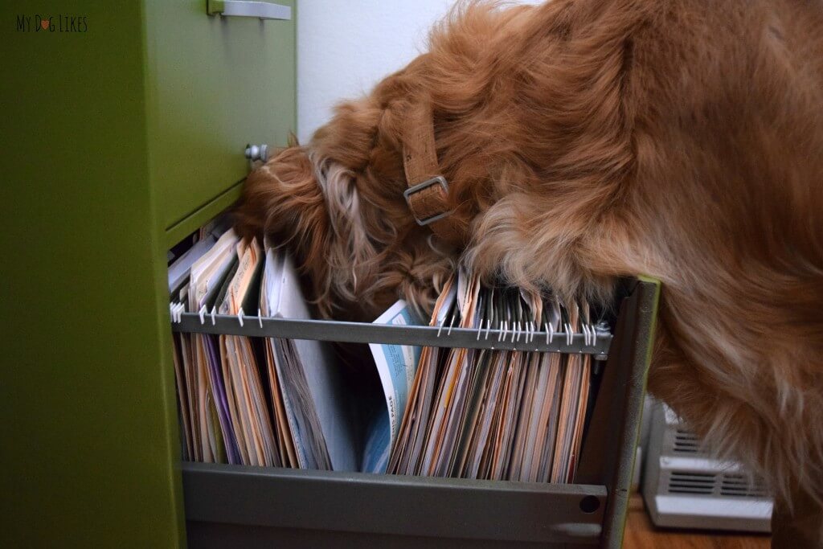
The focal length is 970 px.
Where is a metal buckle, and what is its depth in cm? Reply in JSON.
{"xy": [423, 186], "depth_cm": 108.0}
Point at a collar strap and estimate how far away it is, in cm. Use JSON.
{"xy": [426, 178], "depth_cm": 108.2}
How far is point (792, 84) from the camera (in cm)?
93.4
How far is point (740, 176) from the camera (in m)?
0.951
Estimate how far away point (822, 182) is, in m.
0.929
